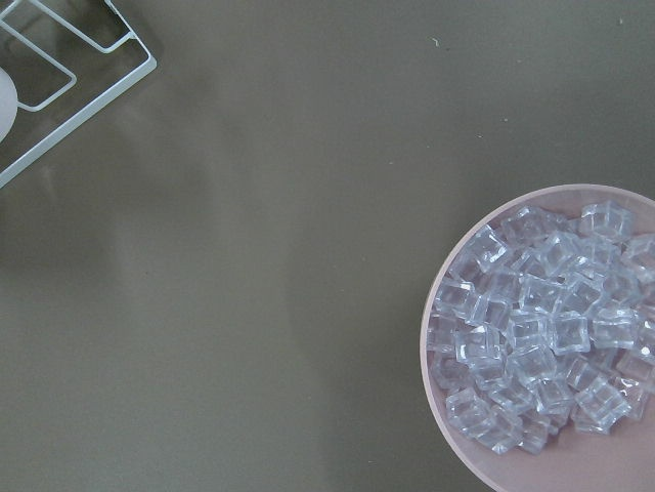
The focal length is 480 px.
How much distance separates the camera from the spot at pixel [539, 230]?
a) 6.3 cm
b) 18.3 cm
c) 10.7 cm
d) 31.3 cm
d)
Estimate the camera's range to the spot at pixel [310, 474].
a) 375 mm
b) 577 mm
a)
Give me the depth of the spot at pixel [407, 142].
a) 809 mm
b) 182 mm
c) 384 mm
c)
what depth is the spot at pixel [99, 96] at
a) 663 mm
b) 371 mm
b)
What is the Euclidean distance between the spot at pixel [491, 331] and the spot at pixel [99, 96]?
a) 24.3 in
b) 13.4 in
b)
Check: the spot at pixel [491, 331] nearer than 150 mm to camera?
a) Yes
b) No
b)
